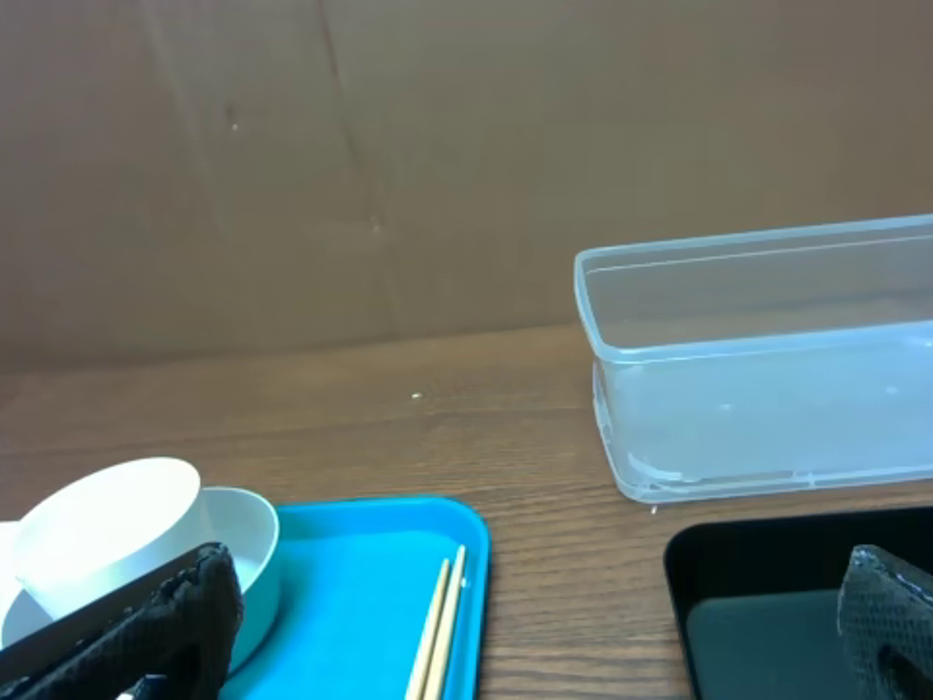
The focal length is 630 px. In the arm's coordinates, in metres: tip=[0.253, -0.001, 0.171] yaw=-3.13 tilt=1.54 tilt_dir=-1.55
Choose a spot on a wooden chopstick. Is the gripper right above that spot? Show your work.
Wooden chopstick: at (440, 586)
Where the gripper would land: below the image
Offset right in the image ≈ -0.071 m
Offset up in the image ≈ 0.173 m
Image right, in the arm's axes = (cos(yaw), sin(yaw)) = (cos(-3.13), sin(-3.13)) = (-1.000, -0.012)
Image up, in the arm's axes = (-sin(yaw), cos(yaw)) = (0.012, -1.000)
Move = offset right * image right + offset up * image up = -0.071 * (-1.000, -0.012) + 0.173 * (0.012, -1.000) = (0.073, -0.172) m
New position = tip + move = (0.253, -0.001) + (0.073, -0.172) = (0.326, -0.173) m
Length of the move = sqrt(0.073^2 + (-0.172)^2) = 0.187 m
Lined up (within 0.02 m)? 0.187 >= 0.02, so no
